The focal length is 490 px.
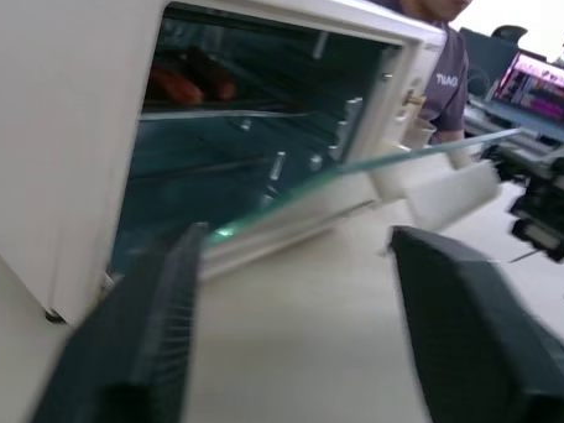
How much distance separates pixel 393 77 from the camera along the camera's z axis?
1.289ft

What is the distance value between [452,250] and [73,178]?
0.170 m

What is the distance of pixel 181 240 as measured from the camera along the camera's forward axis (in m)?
0.086

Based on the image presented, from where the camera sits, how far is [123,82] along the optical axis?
17.9 cm

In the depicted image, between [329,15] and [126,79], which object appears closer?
[126,79]

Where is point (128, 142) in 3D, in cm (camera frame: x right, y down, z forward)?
(-6.2, -2.7, 19.2)

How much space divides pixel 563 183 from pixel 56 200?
28.1cm

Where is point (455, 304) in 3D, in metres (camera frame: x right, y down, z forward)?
(0.026, 0.014, 0.075)

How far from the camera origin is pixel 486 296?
0.237 feet

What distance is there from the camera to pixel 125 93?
181 mm

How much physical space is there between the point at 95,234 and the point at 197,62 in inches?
9.59

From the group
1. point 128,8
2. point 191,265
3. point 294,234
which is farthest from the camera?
point 294,234

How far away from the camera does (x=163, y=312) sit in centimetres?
6.8

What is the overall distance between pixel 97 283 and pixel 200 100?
202 mm

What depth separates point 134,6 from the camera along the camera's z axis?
16.7 cm

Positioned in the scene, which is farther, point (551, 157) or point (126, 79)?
point (551, 157)

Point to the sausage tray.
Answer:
(220, 113)

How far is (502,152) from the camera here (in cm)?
32.1
